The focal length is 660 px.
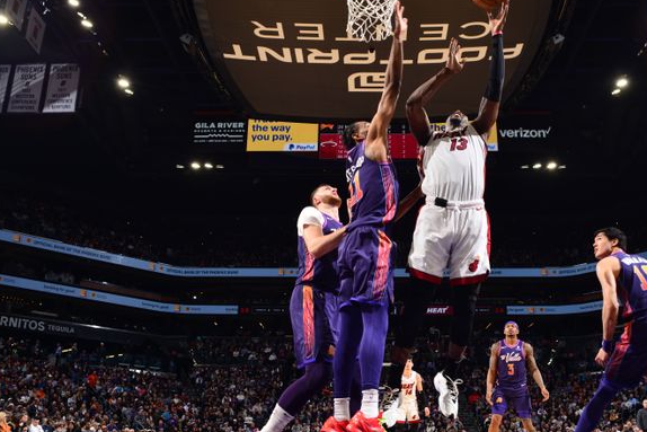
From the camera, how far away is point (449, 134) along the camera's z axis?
198 inches

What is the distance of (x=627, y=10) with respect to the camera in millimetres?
19855

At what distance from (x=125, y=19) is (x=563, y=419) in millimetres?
20404

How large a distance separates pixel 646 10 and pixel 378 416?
62.8 ft

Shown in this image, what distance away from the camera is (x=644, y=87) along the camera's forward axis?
2307 cm

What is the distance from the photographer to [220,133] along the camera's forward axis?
24.3 metres

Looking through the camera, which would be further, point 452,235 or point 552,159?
point 552,159

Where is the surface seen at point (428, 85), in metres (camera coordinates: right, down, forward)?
(0.77, -0.96, 4.78)

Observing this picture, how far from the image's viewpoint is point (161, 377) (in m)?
32.2

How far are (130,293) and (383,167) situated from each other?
32.9m

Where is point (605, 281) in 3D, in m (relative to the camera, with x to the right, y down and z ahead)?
(2.49, 0.58, 5.65)

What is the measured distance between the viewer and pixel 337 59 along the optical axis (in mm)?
14273

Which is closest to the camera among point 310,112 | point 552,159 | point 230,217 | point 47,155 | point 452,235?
point 452,235

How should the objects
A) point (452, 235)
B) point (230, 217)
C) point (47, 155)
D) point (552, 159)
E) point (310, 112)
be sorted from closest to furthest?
point (452, 235)
point (310, 112)
point (552, 159)
point (47, 155)
point (230, 217)

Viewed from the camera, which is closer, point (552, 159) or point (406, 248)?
point (552, 159)

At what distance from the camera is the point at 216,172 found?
31.0 meters

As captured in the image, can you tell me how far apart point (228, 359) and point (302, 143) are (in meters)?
15.1

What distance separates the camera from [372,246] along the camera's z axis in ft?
14.8

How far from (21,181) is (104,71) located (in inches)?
527

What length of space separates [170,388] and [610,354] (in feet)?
91.1

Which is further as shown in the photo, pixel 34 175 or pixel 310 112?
pixel 34 175

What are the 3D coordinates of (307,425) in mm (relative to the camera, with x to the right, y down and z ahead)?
(-534, 7067, 22290)

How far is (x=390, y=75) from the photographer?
455 centimetres
